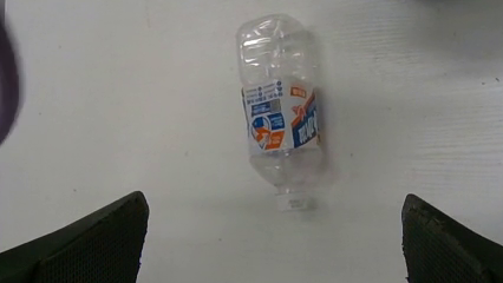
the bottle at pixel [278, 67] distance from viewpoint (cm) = 47
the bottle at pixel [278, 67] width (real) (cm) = 7
